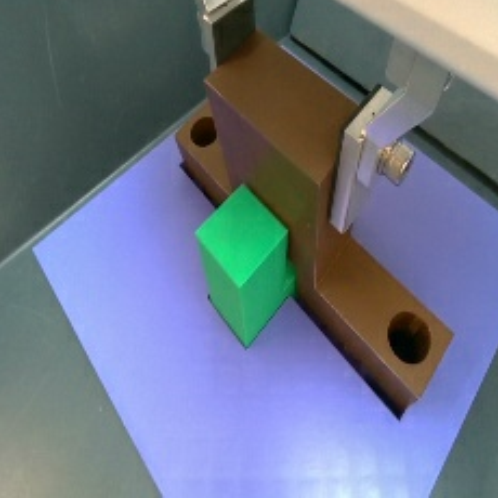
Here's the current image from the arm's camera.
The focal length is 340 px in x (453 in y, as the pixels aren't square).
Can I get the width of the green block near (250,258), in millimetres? It measures about 58 mm.
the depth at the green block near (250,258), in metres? 0.147 m, roughly.
